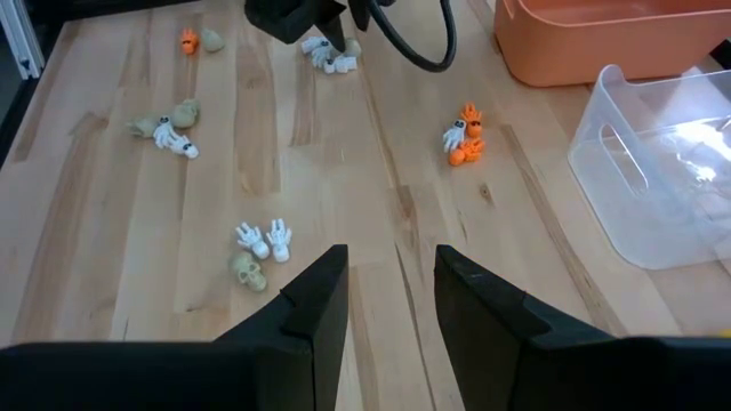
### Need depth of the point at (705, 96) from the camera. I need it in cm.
34.8 cm

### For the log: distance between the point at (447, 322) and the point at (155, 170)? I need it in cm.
33.9 cm

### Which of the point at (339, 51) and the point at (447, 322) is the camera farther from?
The point at (339, 51)

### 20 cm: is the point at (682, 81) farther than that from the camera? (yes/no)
Yes

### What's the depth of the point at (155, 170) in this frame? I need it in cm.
34.7 cm

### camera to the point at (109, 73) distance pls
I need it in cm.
42.8 cm

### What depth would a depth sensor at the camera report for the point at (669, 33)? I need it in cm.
31.0 cm

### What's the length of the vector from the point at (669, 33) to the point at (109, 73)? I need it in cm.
56.7 cm

